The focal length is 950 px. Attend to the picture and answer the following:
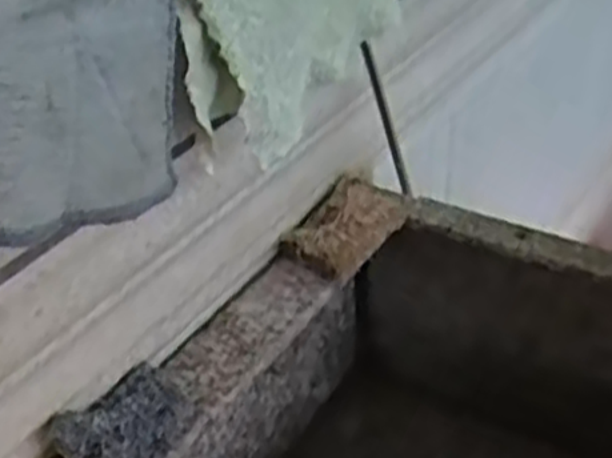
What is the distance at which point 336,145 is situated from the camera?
765 mm

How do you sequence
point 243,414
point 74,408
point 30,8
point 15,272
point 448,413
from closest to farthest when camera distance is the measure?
point 30,8
point 15,272
point 74,408
point 243,414
point 448,413

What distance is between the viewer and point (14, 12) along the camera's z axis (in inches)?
18.55

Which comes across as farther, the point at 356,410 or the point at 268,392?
the point at 356,410

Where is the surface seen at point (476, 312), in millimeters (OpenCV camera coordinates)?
(146, 72, 813)

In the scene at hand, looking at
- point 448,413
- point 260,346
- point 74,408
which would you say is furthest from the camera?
point 448,413

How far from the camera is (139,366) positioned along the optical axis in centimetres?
63.5

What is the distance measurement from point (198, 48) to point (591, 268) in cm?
37.9

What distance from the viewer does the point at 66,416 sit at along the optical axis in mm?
576

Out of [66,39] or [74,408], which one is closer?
[66,39]

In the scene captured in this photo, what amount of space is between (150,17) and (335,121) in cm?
29.8

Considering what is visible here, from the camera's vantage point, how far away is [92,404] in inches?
23.89

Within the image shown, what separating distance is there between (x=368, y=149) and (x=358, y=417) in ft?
0.891

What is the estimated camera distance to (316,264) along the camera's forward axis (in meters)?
0.737

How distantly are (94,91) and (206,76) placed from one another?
0.097 metres

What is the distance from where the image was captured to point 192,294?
0.677 m

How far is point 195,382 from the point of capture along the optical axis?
2.132ft

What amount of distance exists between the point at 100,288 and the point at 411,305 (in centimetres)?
35.8

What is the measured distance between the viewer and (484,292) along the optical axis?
2.597 feet

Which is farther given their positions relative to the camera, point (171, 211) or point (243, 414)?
point (243, 414)

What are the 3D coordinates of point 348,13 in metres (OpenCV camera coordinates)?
(0.028, -0.140, 0.624)

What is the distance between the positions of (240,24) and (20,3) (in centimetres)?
12.1

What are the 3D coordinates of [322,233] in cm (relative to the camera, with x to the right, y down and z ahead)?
(1.3, 0.4, 74.4)
